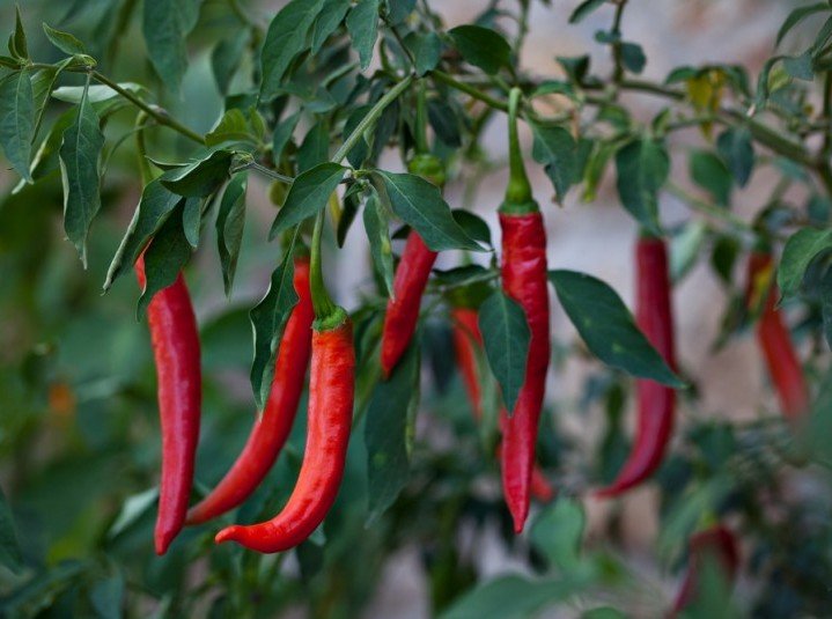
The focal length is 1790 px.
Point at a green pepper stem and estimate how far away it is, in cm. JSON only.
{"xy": [516, 156], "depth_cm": 59.4}
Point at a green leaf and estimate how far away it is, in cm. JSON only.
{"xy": [81, 175], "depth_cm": 54.6}
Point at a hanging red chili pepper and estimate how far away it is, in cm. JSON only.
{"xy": [535, 307], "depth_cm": 59.6}
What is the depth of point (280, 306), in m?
0.536
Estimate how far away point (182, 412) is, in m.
0.589
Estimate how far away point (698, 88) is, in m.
0.684
